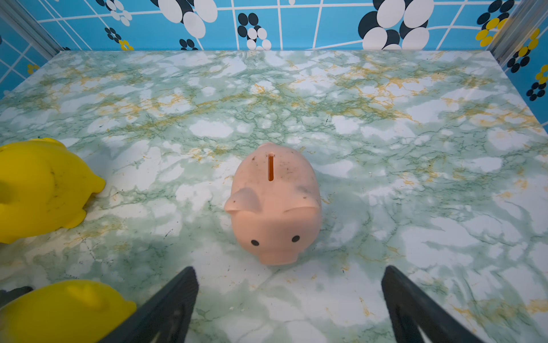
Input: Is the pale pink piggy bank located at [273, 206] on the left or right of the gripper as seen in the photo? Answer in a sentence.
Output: Aligning the TCP with the pale pink piggy bank located at [273, 206] requires a shift to the left.
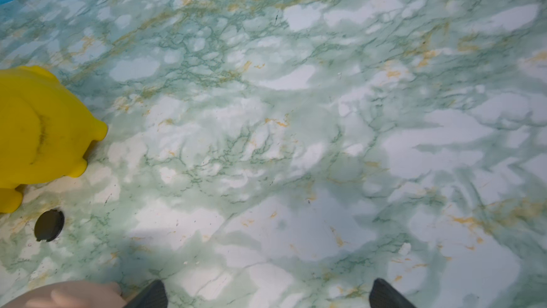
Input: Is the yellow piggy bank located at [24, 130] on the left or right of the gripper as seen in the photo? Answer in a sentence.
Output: Aligning the TCP with the yellow piggy bank located at [24, 130] requires a shift to the left.
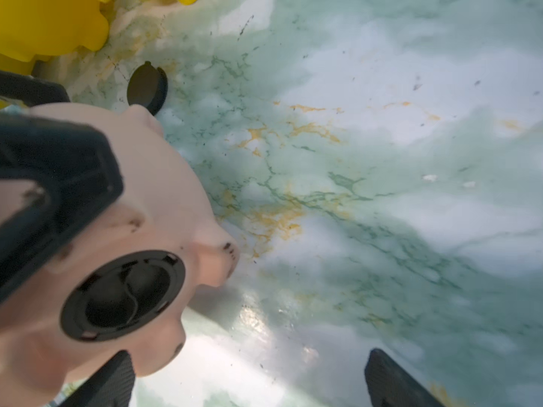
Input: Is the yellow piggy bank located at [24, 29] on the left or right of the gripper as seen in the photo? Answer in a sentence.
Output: Aligning the TCP with the yellow piggy bank located at [24, 29] requires a shift to the left.
